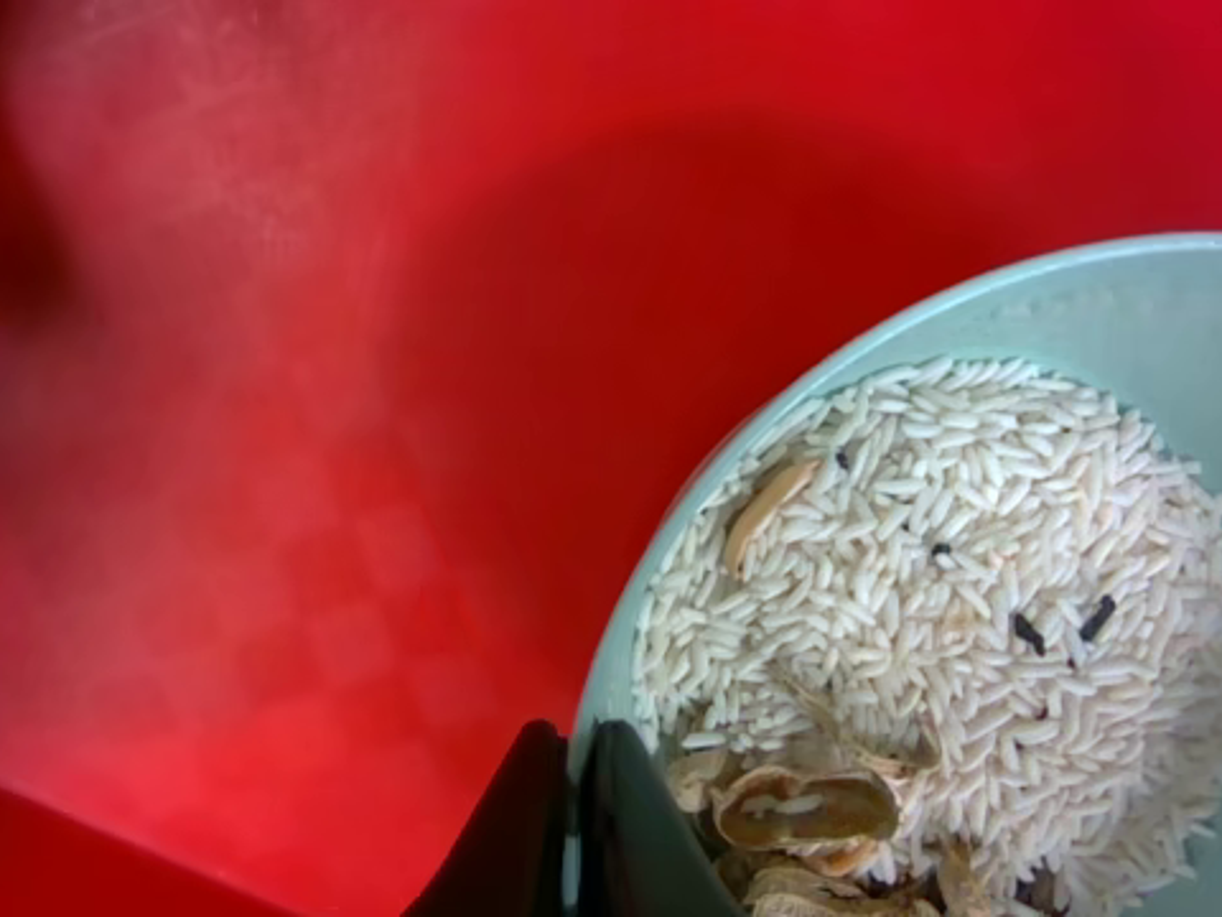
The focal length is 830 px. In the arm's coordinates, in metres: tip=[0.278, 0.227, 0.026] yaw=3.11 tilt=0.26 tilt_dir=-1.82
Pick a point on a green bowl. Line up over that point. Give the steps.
Green bowl: at (1213, 294)
Spot straight below the gripper: (563, 637)
Offset right in the picture ~ 0.076 m
Offset up in the picture ~ 0.053 m
Picture right, in the arm's axes = (cos(yaw), sin(yaw)) = (cos(3.11), sin(3.11)) = (-1.000, 0.032)
Picture up, in the arm's axes = (-sin(yaw), cos(yaw)) = (-0.032, -1.000)
Move = offset right * picture right + offset up * picture up = 0.076 * (-1.000, 0.032) + 0.053 * (-0.032, -1.000) = (-0.078, -0.051) m
Goal = tip + move = (0.278, 0.227) + (-0.078, -0.051) = (0.200, 0.176) m
Distance to move = sqrt((-0.078)**2 + (-0.051)**2) = 0.093 m
Lined up before the move (within 0.02 m)? 0.093 >= 0.02, so no
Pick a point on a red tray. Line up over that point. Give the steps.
Red tray: at (347, 278)
Spot straight below the gripper: (563, 637)
Offset right in the picture ~ -0.032 m
Offset up in the picture ~ 0.056 m
Picture right, in the arm's axes = (cos(yaw), sin(yaw)) = (cos(3.11), sin(3.11)) = (-1.000, 0.032)
Picture up, in the arm's axes = (-sin(yaw), cos(yaw)) = (-0.032, -1.000)
Move = offset right * picture right + offset up * picture up = -0.032 * (-1.000, 0.032) + 0.056 * (-0.032, -1.000) = (0.030, -0.057) m
Goal = tip + move = (0.278, 0.227) + (0.030, -0.057) = (0.308, 0.170) m
Distance to move = sqrt(0.030**2 + (-0.057)**2) = 0.064 m
Lined up before the move (within 0.02 m)? 0.064 >= 0.02, so no
